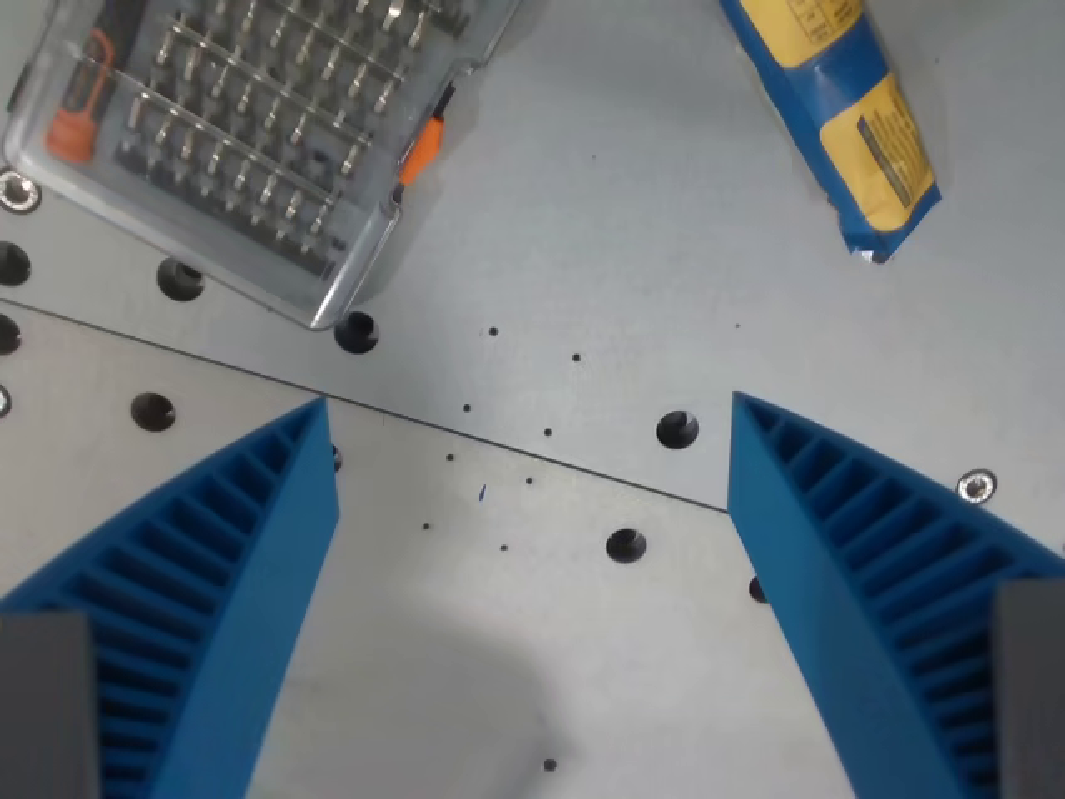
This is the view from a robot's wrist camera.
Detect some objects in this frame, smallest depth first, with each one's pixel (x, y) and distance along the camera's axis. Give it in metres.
blue and yellow packet: [821, 64], 0.340 m
clear plastic screwdriver set: [263, 147], 0.360 m

